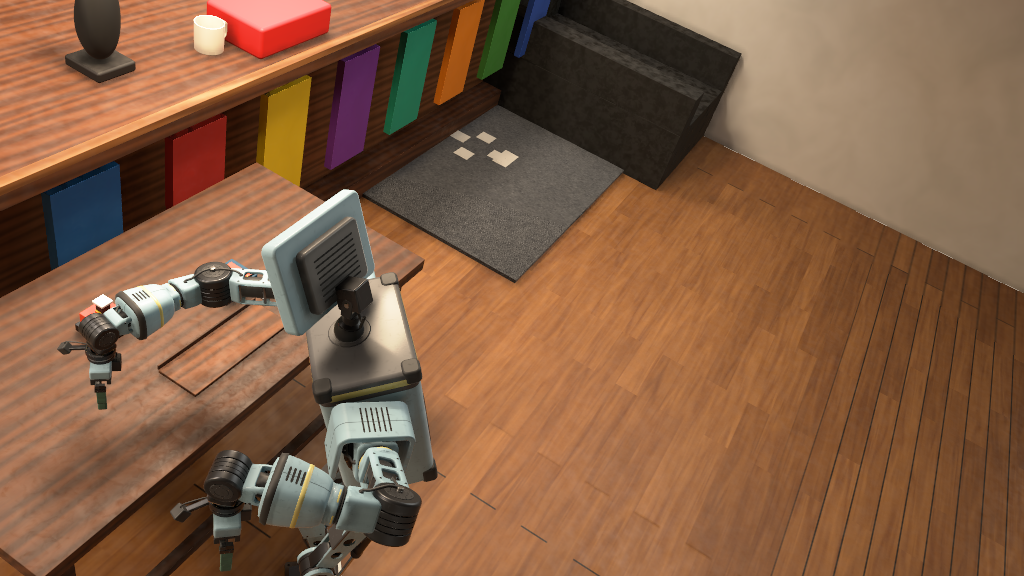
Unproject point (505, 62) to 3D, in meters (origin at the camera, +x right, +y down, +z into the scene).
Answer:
(-0.043, -1.507, 5.570)

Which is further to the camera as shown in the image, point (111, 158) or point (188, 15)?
point (188, 15)

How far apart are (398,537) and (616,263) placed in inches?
133.20

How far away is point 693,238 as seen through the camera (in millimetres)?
5185

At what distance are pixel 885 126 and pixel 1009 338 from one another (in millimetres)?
1583

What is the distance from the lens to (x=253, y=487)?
1.486 meters

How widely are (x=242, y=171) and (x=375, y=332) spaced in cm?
150.5

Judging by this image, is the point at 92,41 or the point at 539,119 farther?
the point at 539,119

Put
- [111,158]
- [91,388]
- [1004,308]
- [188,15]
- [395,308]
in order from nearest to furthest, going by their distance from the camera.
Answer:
[395,308], [91,388], [111,158], [188,15], [1004,308]

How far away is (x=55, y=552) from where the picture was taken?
1946 mm

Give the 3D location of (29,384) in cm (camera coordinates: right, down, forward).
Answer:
(-130.9, 26.2, 226.1)

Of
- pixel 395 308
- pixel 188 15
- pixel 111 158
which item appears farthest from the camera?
pixel 188 15

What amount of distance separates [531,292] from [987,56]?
129.01 inches

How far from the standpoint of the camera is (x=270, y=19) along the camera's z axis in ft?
10.416

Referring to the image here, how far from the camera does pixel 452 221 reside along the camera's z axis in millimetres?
4632

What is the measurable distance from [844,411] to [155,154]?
11.447ft

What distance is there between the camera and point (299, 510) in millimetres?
1478

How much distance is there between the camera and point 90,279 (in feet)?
8.508

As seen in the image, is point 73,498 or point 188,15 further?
point 188,15

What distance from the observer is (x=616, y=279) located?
466.7 cm

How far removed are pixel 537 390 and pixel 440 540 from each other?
0.944 m

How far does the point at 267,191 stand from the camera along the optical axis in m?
3.138

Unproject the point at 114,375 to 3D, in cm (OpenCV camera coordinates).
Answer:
(-112.2, 24.7, 235.2)
